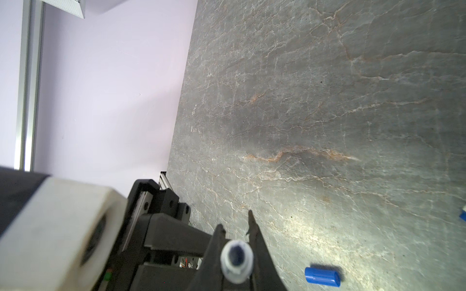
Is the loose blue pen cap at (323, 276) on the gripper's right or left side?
right
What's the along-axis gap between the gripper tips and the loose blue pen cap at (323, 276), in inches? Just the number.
1.3
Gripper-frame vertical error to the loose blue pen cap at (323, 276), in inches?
4.5 down
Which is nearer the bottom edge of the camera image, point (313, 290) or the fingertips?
point (313, 290)
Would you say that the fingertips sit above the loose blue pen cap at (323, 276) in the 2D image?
yes
